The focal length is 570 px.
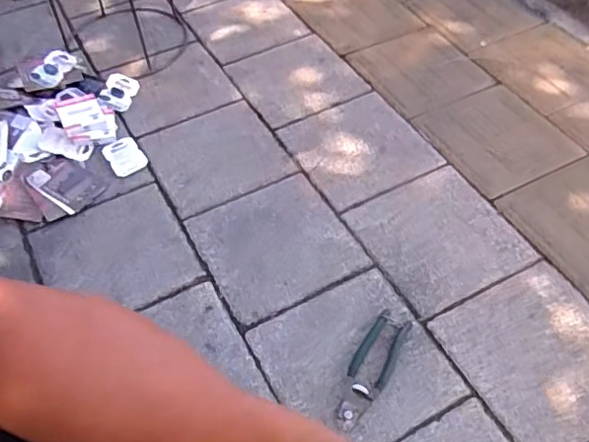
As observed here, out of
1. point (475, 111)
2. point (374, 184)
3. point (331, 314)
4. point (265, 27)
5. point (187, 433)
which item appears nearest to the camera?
point (187, 433)

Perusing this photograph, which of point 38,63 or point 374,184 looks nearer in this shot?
point 374,184

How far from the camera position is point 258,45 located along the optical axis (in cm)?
129.1

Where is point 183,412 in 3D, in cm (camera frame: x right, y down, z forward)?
(-6.4, 11.0, 32.6)

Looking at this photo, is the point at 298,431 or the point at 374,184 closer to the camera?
the point at 298,431

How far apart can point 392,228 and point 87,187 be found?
0.552 m

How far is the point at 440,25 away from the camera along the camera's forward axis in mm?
1330

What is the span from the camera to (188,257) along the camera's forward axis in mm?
949

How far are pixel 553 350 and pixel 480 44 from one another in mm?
739

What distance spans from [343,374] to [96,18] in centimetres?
105.7

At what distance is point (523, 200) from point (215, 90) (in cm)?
64.8

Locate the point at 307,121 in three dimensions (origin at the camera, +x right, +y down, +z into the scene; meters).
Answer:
(0.026, -0.198, 1.130)

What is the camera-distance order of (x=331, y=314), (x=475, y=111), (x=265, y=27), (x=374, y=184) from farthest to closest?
(x=265, y=27)
(x=475, y=111)
(x=374, y=184)
(x=331, y=314)

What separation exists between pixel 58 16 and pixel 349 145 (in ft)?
2.563

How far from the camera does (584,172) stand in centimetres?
104.1

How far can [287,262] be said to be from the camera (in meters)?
0.930

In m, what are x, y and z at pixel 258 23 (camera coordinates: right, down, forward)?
(-0.085, -0.471, 1.351)

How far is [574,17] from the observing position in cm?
132.7

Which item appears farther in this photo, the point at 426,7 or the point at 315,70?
the point at 426,7

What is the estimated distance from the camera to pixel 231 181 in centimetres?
104.1

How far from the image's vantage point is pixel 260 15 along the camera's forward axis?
4.483 ft

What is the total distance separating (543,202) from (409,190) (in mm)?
231

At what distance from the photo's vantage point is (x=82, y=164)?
1.069 meters
